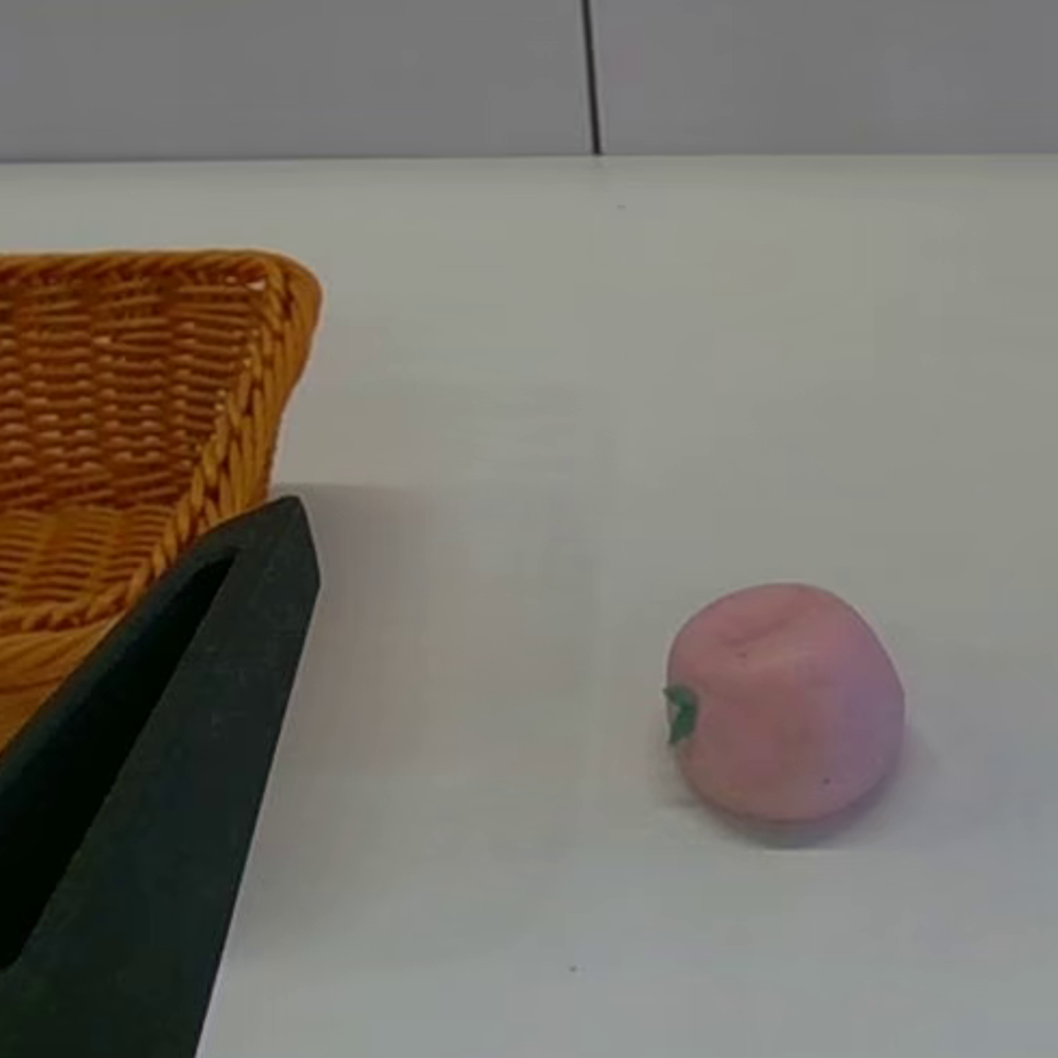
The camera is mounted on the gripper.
- Is the peach narrow enough for a 8.3 centimetres grip? Write 1 for yes and 0 for no.
= 1
- which direction does the peach have to move sideways to be centered in the pic?
= left
